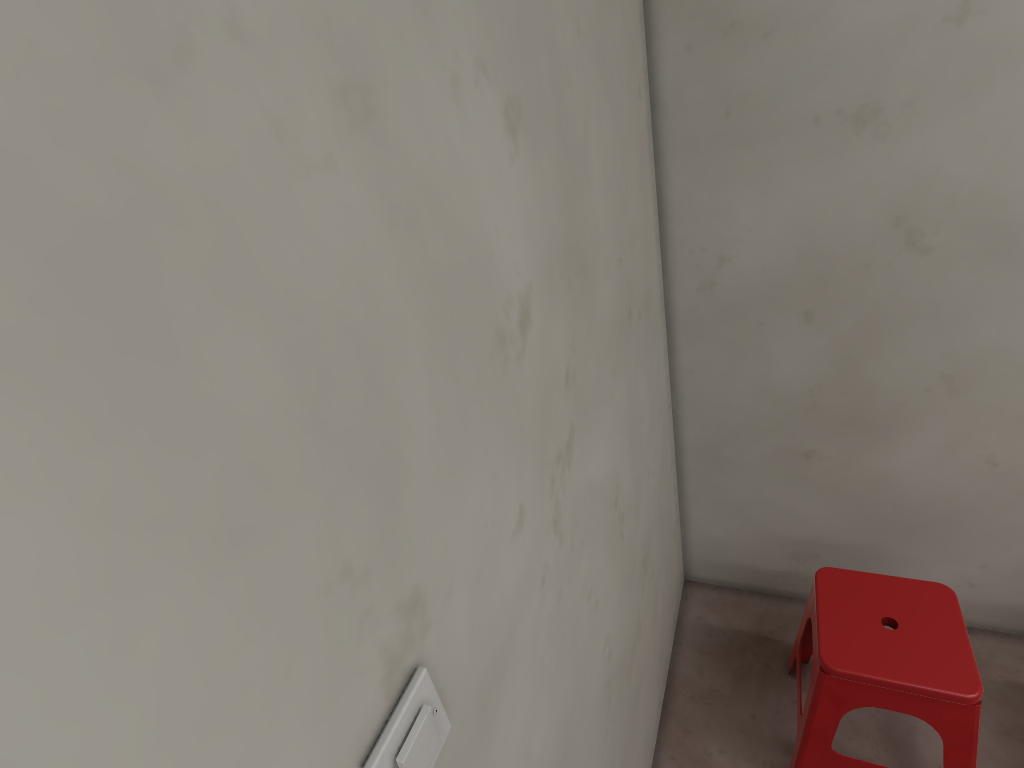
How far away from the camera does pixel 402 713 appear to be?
0.432 m

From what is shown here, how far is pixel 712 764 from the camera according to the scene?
1461mm

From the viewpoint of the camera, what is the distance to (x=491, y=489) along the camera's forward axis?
0.583m

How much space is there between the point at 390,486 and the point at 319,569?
0.083 metres

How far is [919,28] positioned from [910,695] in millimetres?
1248

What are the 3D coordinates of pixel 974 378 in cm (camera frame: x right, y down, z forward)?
(103.4, -1.2, 127.7)

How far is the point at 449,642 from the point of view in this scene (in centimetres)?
51.4

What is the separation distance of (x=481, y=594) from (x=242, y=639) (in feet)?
0.959

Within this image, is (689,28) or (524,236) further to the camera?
(689,28)

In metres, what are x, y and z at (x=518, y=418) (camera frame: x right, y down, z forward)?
(0.007, 0.039, 0.639)

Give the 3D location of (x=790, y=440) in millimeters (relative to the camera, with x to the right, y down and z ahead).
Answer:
(745, 151, 1527)

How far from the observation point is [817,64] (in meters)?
1.086

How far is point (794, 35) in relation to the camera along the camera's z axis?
1.076m

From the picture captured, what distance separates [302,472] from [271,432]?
36mm

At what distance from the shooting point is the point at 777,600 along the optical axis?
182.0cm

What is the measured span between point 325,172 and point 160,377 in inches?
6.51

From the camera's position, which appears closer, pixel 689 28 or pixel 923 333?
pixel 689 28

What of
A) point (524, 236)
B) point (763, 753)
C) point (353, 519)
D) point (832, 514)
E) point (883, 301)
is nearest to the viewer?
point (353, 519)

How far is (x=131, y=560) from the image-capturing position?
25.5cm

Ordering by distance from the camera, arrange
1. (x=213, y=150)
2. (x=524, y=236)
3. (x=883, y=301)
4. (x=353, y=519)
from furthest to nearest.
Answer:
(x=883, y=301), (x=524, y=236), (x=353, y=519), (x=213, y=150)

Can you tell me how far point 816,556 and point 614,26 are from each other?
1526 mm

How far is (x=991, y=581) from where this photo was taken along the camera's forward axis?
1528 mm

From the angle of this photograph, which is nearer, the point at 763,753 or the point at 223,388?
the point at 223,388
